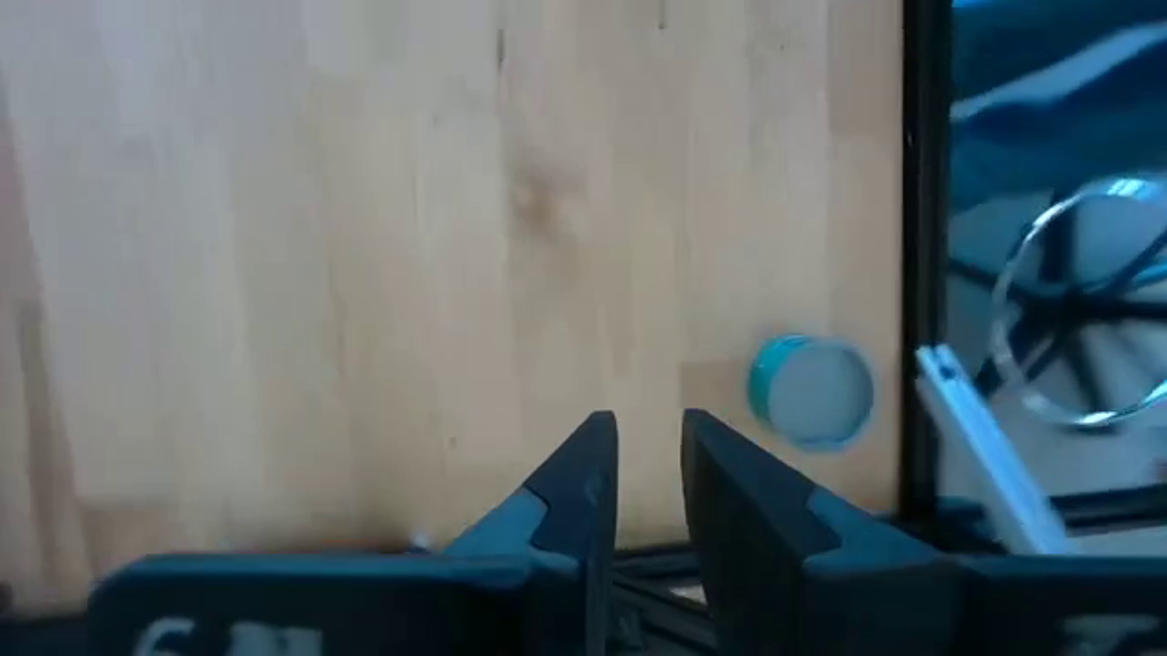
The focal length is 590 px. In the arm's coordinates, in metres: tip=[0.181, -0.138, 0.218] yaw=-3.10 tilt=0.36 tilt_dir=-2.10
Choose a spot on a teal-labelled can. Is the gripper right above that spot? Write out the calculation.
Teal-labelled can: pixel (812, 381)
Spot straight below the gripper: (528, 350)
Offset right in the picture ~ 0.153 m
Offset up in the picture ~ -0.017 m
Picture right, in the arm's axes = (cos(yaw), sin(yaw)) = (cos(-3.10), sin(-3.10)) = (-0.999, -0.042)
Picture up, in the arm's axes = (-sin(yaw), cos(yaw)) = (0.042, -0.999)
Move = offset right * picture right + offset up * picture up = 0.153 * (-0.999, -0.042) + (-0.017) * (0.042, -0.999) = (-0.154, 0.011) m
Target = tip + move = (0.181, -0.138) + (-0.154, 0.011) = (0.027, -0.127) m
Distance to move = sqrt((-0.154)**2 + 0.011**2) = 0.154 m
Lined up (within 0.02 m)? 0.154 >= 0.02, so no
